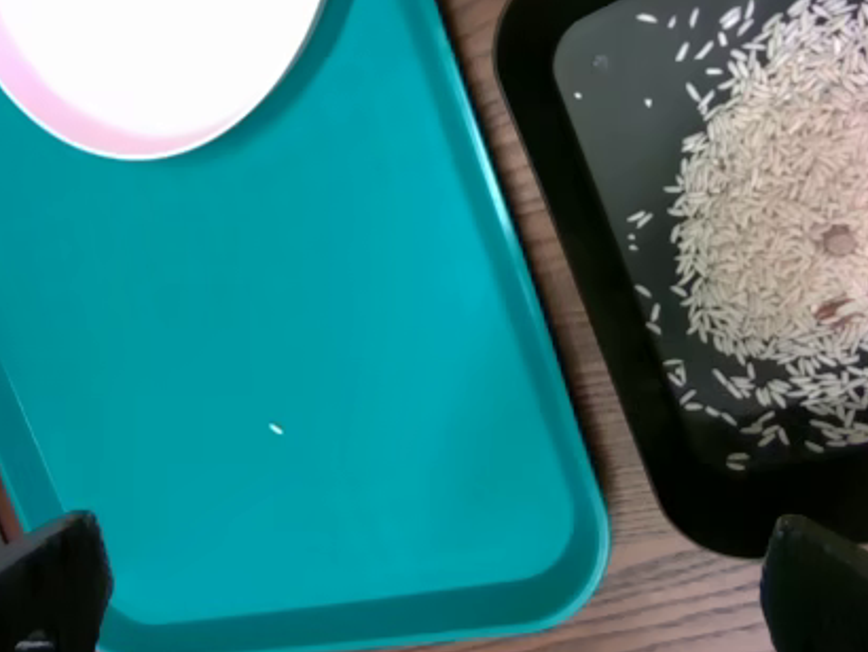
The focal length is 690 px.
Q: Could you work out how far sideways the hand needs to shift to line up with the white plate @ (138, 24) in metres? Number only. Use signs: + is right.
A: -0.122
Q: Does the teal tray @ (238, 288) lie on the left-hand or right-hand side of the gripper?
A: left
Q: How far ahead along the tool axis is the teal tray from the TCP in metres? Number only.
A: 0.200
